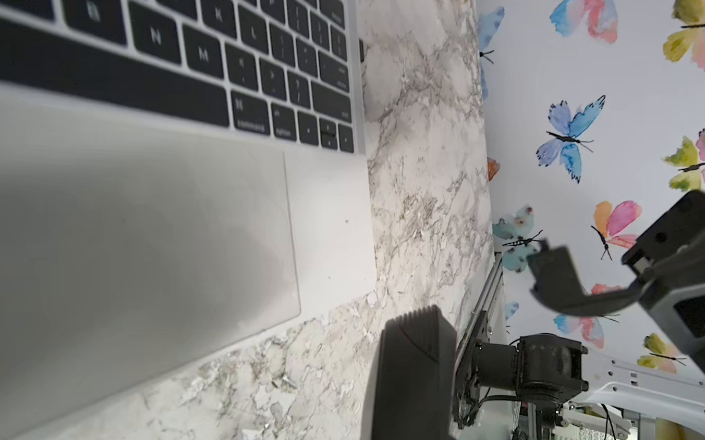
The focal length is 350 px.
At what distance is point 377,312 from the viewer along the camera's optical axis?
290mm

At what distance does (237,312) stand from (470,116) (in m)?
0.49

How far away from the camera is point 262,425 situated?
0.18 meters

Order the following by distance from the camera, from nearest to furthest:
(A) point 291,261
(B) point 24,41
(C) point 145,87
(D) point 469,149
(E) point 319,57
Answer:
(B) point 24,41 → (C) point 145,87 → (A) point 291,261 → (E) point 319,57 → (D) point 469,149

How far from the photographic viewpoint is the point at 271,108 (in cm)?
19.4

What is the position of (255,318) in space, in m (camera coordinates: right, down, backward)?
(-0.046, 0.046, -0.176)

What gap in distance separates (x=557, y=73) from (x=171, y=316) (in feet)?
2.30

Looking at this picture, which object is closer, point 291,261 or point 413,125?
point 291,261

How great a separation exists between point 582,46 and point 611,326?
1.682 feet

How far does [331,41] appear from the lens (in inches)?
9.44

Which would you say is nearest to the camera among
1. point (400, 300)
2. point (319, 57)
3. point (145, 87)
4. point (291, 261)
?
point (145, 87)

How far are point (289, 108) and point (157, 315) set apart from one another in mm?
117

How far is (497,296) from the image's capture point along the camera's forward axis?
686 millimetres

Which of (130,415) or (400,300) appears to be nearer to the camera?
(130,415)

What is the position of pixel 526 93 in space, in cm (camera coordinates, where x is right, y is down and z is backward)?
(32.9, -22.0, -64.9)

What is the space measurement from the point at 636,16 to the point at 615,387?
20.93 inches

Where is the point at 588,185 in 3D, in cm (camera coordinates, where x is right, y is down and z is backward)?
(44.8, -6.2, -62.3)

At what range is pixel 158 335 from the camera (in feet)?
0.46

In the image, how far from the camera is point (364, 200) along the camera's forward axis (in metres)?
0.26

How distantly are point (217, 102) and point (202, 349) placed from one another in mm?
99

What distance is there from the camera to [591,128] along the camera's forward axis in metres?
0.60

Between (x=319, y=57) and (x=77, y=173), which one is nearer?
(x=77, y=173)

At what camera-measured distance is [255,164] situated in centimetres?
18.3
